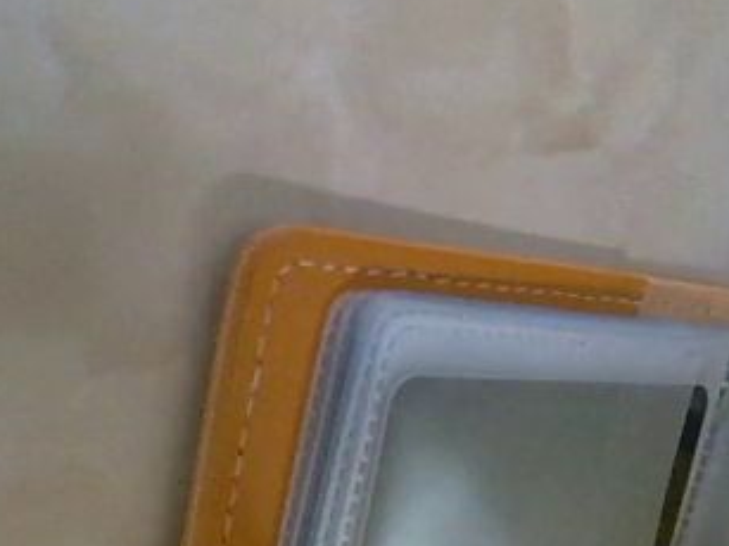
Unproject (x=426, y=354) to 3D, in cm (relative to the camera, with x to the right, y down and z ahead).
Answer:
(0.6, 0.9, 9.8)

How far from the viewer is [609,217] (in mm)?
118

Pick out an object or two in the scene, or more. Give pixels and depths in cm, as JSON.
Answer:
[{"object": "open card holder", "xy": [252, 411], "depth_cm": 8.8}]

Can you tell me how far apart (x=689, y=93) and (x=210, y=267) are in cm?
6.8

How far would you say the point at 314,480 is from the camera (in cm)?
9.3

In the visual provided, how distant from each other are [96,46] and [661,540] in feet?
0.329

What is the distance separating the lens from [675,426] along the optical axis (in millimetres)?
129

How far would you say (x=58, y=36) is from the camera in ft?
0.242

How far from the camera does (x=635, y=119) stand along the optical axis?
0.382 feet

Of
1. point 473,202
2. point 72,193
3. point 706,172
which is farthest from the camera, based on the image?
point 706,172

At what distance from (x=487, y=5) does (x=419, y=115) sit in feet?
0.045

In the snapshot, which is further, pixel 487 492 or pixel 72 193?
pixel 487 492

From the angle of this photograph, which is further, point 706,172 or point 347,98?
point 706,172

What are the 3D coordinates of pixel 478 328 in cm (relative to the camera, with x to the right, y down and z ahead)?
(1.2, 0.6, 10.1)

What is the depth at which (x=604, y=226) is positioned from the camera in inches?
4.64

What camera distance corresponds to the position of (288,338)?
8.9 cm

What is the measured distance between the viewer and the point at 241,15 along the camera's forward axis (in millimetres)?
83

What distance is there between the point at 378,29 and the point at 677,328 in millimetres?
60
